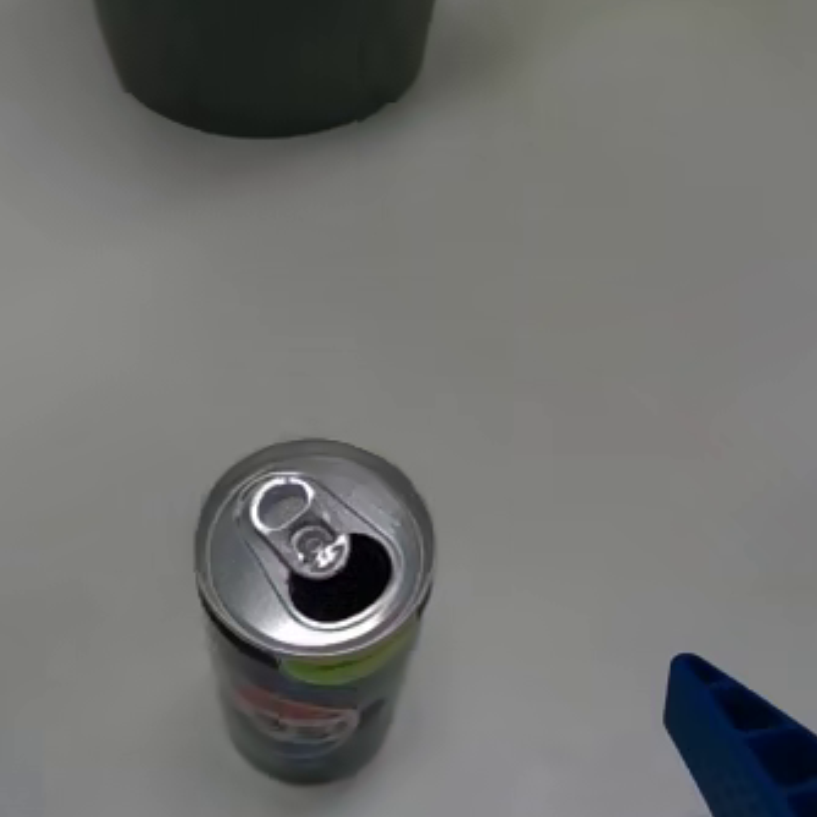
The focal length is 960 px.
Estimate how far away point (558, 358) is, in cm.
36.9
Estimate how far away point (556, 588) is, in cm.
31.7
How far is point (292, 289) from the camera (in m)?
0.388
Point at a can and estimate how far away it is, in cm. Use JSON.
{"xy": [316, 593], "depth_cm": 20.5}
